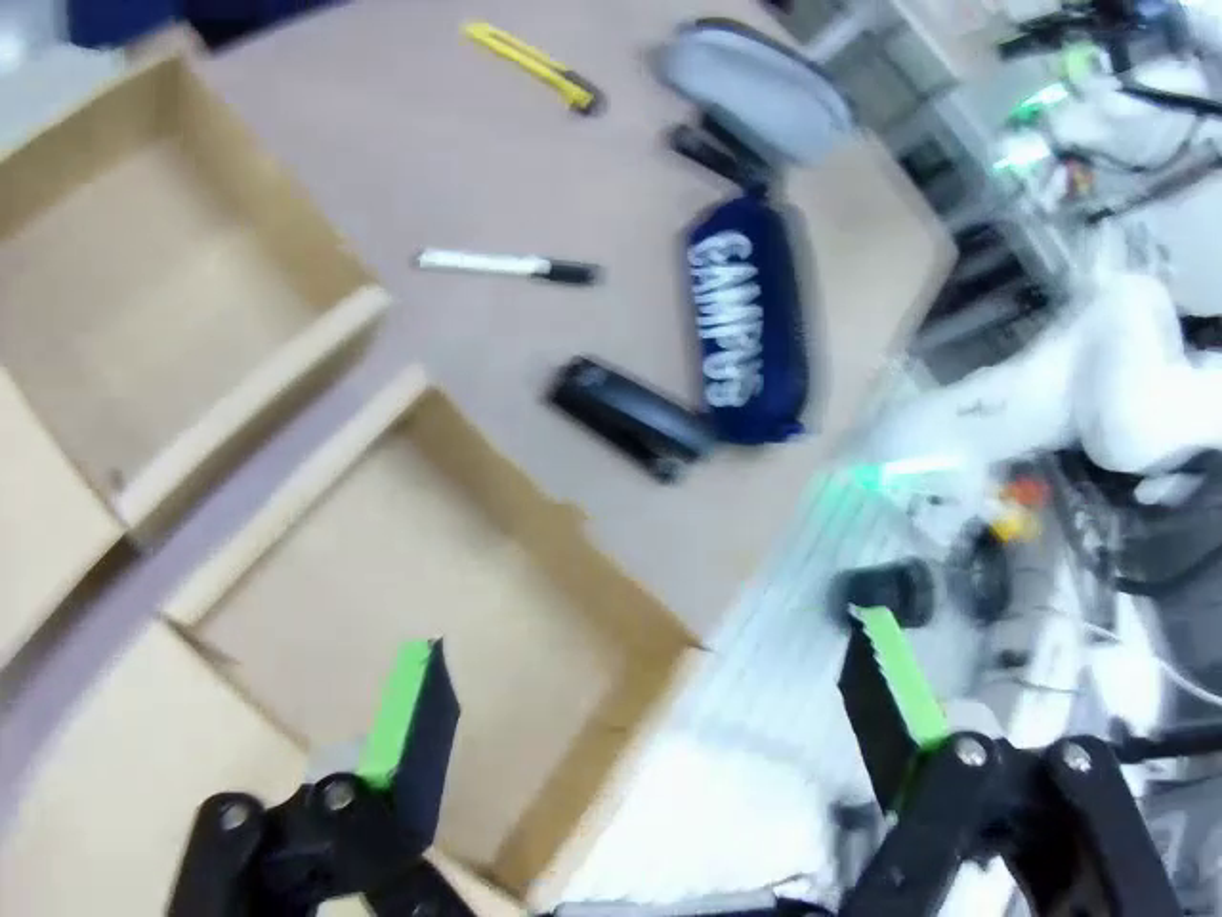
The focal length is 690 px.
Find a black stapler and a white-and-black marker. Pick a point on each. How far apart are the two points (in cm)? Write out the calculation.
Black stapler: pixel (621, 417), depth ≈ 47.5 cm
White-and-black marker: pixel (506, 268), depth ≈ 49.7 cm
Gap in the image plane ≈ 14.1 cm
Depth gap = 49.7 - 47.5 = 2.2 cm
Straight-line distance = sqrt(gap in the image plane^2 + depth gap^2) = sqrt(14.1^2 + 2.2^2) = 14.3 cm
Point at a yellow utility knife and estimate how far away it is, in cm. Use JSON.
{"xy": [535, 63], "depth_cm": 56.4}
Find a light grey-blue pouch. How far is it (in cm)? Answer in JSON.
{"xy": [755, 86], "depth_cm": 64.9}
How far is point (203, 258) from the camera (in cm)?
38.0
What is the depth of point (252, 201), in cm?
36.6
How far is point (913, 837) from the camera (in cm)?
7.3
